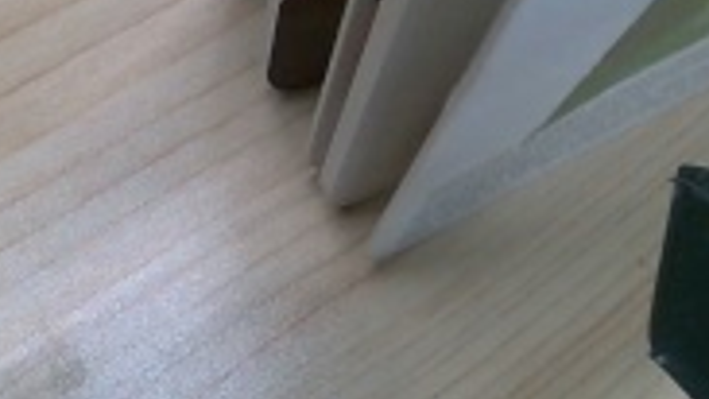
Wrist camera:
1. Camera distance of the surface at (122,133) in inches? Digits only.
5.6
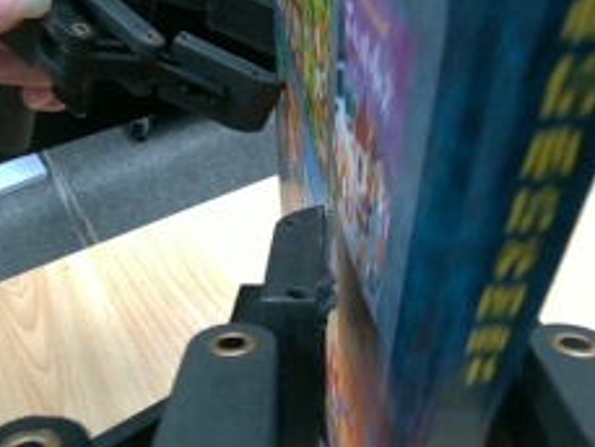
2. Camera distance of the surface at (190,66) in inches? Digits only.
7.5
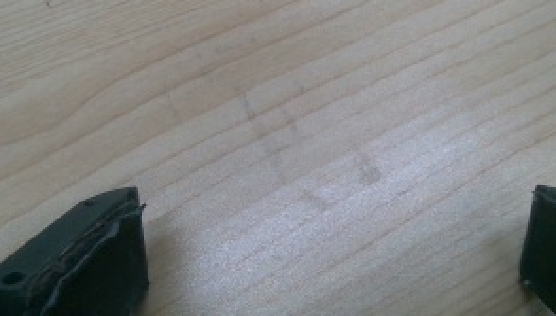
3. Camera distance of the surface at (114,175) in inches? Digits only.
4.3
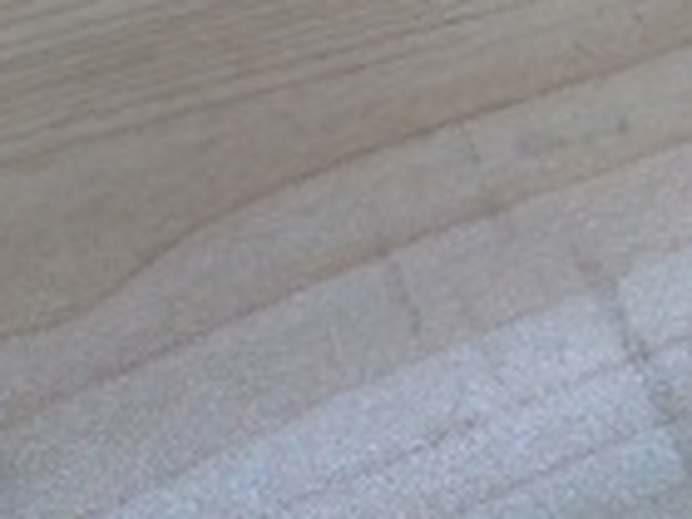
4. Camera distance of the surface at (155,358) in inches? Digits only.
4.1
